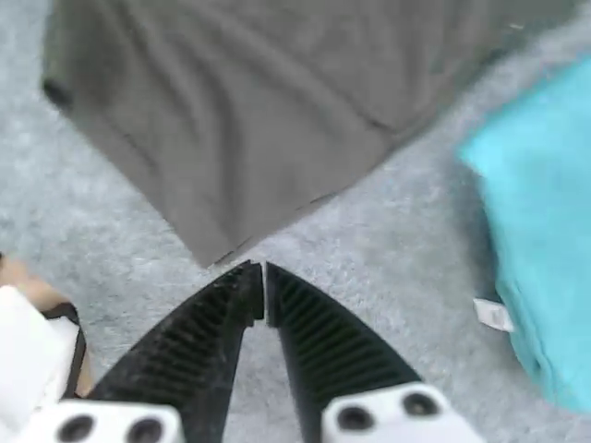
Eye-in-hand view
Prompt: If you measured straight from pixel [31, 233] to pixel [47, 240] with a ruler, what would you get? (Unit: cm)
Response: Around 0.7 cm, point to point.

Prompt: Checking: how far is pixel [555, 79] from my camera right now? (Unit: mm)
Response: It's about 166 mm away.

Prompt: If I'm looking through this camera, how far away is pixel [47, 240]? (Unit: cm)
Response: Pixel [47, 240] sits about 18.9 cm away.

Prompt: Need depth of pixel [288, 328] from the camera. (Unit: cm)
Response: I'd estimate 10.5 cm.

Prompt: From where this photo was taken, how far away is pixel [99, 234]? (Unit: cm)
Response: 18.9 cm, roughly.

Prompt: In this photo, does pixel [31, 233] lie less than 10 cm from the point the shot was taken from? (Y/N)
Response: N

